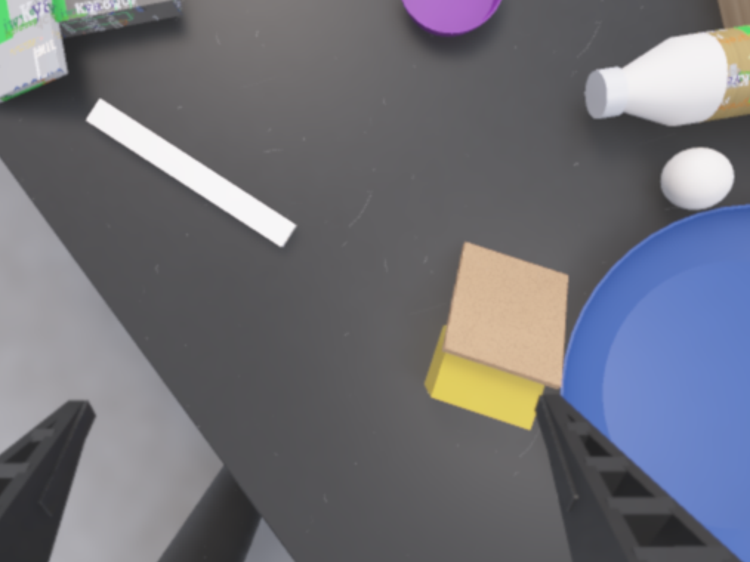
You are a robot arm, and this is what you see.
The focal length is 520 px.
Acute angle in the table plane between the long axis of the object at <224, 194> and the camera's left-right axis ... 33 deg
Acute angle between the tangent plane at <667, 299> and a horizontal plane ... 0 deg
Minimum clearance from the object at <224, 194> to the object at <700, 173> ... 25 centimetres
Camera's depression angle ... 88 deg
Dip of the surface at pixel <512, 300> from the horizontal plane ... 32 deg
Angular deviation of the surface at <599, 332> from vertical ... 69 deg
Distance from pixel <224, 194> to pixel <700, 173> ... 31 centimetres
